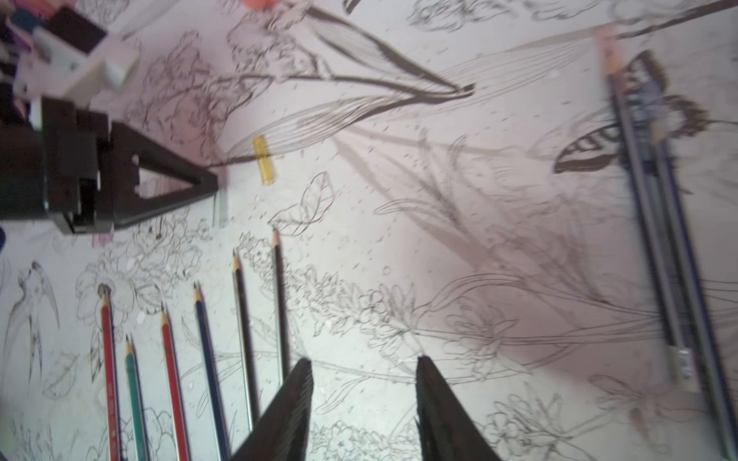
What's the depth of pixel 118,279 in this frame?
A) 0.416 meters
B) 0.180 meters
C) 0.119 meters
D) 0.274 meters
D) 0.274 meters
Estimate how far from the lens pixel 258,349 is.
A) 0.307 meters
B) 0.209 meters
B) 0.209 meters
Give me the range from the camera to pixel 385,307.
A) 0.344 meters
B) 0.099 meters
C) 0.185 meters
C) 0.185 meters
Pick the nearer of pixel 309,259 and pixel 613,247.
A) pixel 309,259
B) pixel 613,247
B) pixel 613,247
how far between pixel 475,276 and pixel 613,247
A) 0.078 meters
B) 0.040 meters
C) 0.020 meters
A) 0.078 meters
